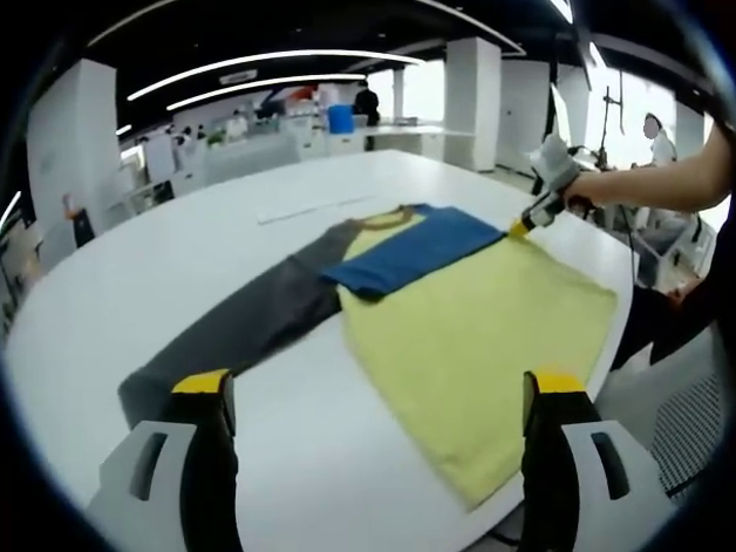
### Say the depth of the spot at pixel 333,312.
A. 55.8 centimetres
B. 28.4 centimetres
B.

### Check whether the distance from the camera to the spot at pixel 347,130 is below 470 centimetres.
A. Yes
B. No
A.

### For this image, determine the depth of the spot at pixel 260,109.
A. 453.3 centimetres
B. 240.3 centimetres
A.

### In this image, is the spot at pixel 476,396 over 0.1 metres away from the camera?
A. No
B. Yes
B.

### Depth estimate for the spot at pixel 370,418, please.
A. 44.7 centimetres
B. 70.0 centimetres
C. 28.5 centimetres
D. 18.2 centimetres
D.

